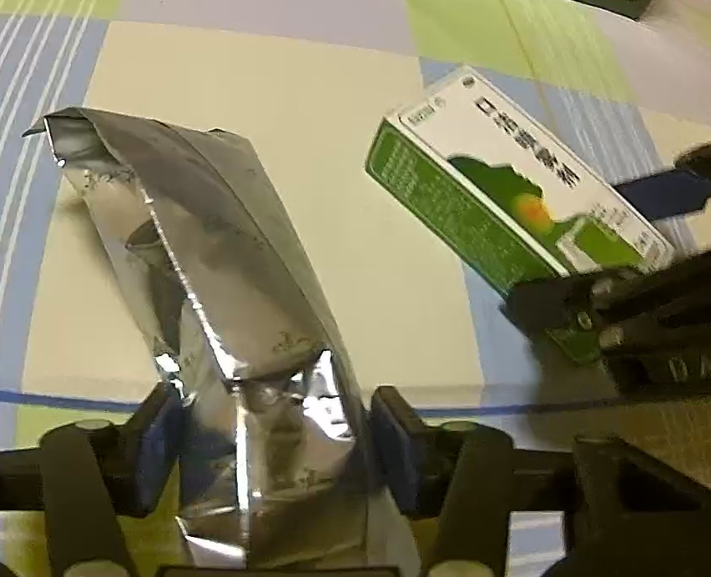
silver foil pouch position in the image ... [194, 250]
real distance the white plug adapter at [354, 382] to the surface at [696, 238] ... no white plug adapter visible
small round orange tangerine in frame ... no
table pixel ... [252, 8]
